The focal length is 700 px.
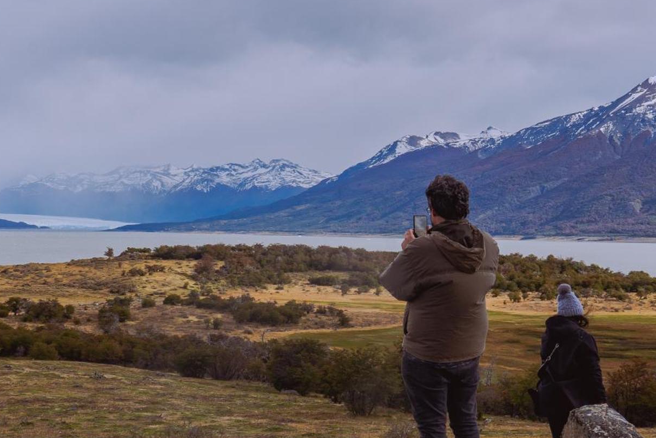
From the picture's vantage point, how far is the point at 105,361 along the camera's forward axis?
28.3 m

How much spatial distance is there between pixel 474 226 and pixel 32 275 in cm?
5653

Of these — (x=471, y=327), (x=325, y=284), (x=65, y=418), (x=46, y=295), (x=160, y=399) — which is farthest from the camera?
(x=325, y=284)

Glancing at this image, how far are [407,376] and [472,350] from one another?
1.52 feet

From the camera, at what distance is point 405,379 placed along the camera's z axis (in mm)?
4830

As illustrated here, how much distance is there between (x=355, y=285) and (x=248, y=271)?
9.28 meters

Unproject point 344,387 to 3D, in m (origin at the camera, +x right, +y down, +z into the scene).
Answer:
(0.48, 5.07, 20.69)

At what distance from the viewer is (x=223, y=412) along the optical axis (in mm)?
18214

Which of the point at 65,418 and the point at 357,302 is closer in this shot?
the point at 65,418

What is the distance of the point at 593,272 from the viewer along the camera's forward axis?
5832 centimetres

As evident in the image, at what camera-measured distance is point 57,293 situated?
4779cm

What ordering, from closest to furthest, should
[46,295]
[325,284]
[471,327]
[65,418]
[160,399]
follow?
[471,327] < [65,418] < [160,399] < [46,295] < [325,284]

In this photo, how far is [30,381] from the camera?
2138cm

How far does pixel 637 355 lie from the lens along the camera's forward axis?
25948mm

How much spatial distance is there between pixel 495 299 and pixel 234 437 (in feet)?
121

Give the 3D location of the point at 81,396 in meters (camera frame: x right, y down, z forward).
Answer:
(-7.07, 5.09, 19.27)

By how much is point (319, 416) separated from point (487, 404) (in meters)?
5.34

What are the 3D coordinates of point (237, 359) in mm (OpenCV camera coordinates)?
(-3445, 5336, 25905)

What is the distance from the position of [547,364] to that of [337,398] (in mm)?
15705

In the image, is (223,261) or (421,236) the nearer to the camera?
(421,236)

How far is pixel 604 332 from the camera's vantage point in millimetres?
31605

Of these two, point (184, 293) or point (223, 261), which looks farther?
point (223, 261)

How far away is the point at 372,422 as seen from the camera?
18.0 meters
